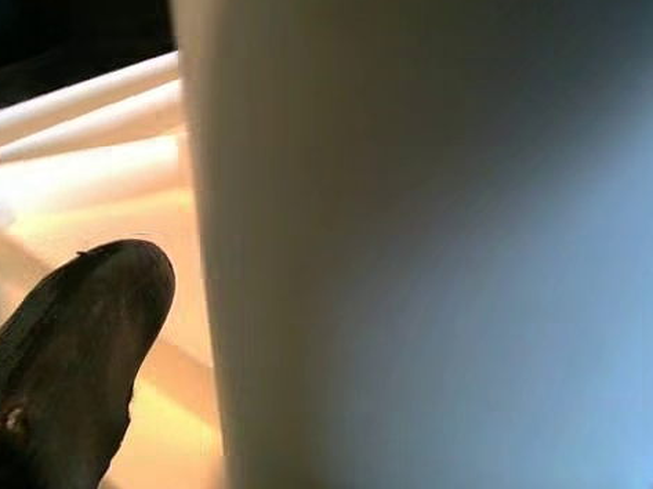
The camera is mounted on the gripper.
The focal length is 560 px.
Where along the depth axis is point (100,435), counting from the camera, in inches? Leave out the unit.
2.7
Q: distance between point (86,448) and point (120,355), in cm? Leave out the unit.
1.3
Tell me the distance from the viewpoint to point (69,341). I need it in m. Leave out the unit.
0.067
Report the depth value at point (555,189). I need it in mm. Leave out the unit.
65
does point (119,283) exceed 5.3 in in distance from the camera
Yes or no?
No.
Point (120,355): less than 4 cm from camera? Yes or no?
No.
